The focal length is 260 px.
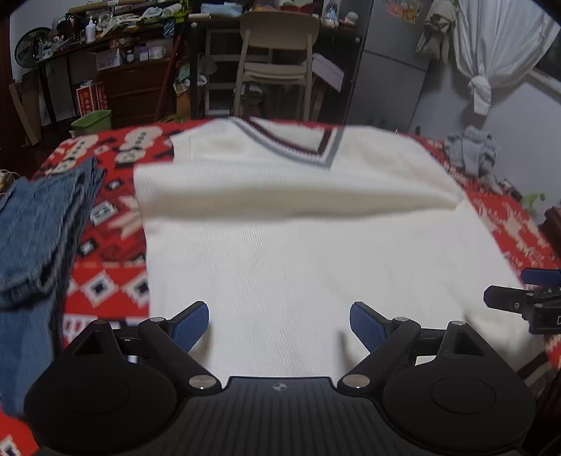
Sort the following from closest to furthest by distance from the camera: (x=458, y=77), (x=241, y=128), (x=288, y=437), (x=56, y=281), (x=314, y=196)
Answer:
(x=288, y=437) < (x=56, y=281) < (x=314, y=196) < (x=241, y=128) < (x=458, y=77)

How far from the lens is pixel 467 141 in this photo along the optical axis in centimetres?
43.4

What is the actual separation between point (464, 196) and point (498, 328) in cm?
21.8

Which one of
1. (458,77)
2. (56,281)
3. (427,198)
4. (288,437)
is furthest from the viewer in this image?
(458,77)

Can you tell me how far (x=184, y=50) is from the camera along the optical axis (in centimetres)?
117.2

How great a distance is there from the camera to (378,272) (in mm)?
223

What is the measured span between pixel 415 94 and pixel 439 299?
5.787 ft

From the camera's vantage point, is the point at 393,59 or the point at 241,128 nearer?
the point at 241,128

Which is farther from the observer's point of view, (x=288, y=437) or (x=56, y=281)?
(x=56, y=281)

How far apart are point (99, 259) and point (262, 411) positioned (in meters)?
0.228

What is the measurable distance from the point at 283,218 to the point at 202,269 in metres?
0.093

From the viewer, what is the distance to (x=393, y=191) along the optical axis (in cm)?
27.5

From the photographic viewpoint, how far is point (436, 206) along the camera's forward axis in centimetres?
30.8

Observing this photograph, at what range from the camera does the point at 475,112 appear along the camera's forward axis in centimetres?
95.2

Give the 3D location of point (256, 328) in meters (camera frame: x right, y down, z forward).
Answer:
(-0.016, 0.058, 0.176)

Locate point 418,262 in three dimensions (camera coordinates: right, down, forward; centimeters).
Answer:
(13.9, 1.7, 23.8)

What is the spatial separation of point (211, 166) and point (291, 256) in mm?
107

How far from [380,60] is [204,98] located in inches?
46.85

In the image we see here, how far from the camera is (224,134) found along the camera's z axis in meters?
0.329

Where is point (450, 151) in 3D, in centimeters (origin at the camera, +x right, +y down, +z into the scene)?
(36.9, -20.4, 45.8)

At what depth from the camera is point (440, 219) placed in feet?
0.968

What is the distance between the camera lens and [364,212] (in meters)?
0.271

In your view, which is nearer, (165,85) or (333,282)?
(333,282)
